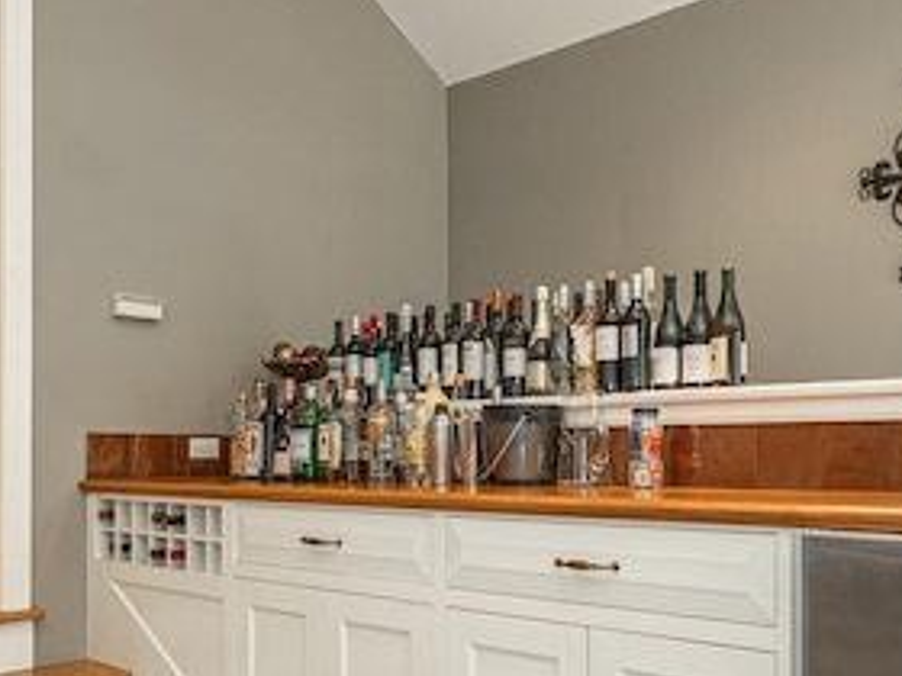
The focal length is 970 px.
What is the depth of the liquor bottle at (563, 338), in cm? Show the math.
Endpoints: (561, 283), (561, 394)
True size ≈ 31.8 cm
Size in the image = 394 - 283 = 111 px
Depth = focal length · true size / size in the image = 970 · 31.8 / 111 = 277.9 cm
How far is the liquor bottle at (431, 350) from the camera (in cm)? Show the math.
Endpoints: (431, 303), (429, 385)
True size ≈ 25.7 cm
Size in the image = √((431 - 429)² + (385 - 303)²) = 82 px
Depth = focal length · true size / size in the image = 970 · 25.7 / 82 = 304.0 cm
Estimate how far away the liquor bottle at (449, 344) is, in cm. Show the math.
Endpoints: (450, 302), (450, 398)
True size ≈ 29.3 cm
Size in the image = 398 - 302 = 96 px
Depth = focal length · true size / size in the image = 970 · 29.3 / 96 = 296.1 cm
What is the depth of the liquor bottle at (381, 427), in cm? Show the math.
Endpoints: (380, 383), (380, 484)
True size ≈ 27.8 cm
Size in the image = 484 - 383 = 101 px
Depth = focal length · true size / size in the image = 970 · 27.8 / 101 = 267.0 cm
